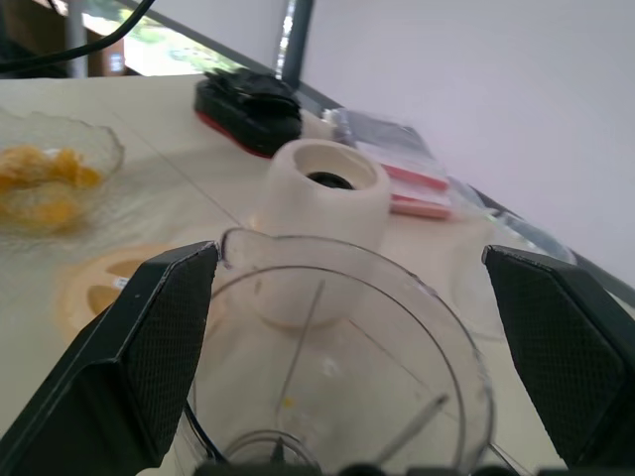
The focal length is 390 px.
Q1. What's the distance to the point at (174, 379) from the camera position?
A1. Approximately 73 mm

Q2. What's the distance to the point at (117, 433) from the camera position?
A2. Approximately 61 mm

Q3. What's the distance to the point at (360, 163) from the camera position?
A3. Approximately 359 mm

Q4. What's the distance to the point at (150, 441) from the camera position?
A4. Approximately 65 mm

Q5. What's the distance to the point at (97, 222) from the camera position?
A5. Approximately 400 mm

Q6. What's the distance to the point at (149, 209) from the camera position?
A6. Approximately 440 mm

